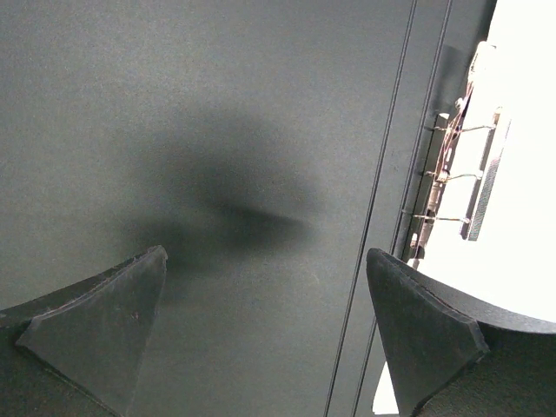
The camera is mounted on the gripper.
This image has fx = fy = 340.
If I'm looking through this camera, how far away is the surface at (471, 248)? Measure in centimetres. Leave out the unit.
20.7
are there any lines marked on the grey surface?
yes, two thin dark lines run side by side down its right part at a slant.
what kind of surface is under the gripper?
it's a flat, dark grey surface with a slightly grainy look.
Is it the case that the surface at (155, 274) lies farther from the camera than the folder seen at (512, 208)? Return a boolean.
false
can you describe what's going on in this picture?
two dark gripper fingers are reaching in from the bottom over a big, mostly empty grey surface. on the right there's a bright white area with a metal ring mechanism, like the inside of an open binder. a soft shadow falls in the middle of the grey part.
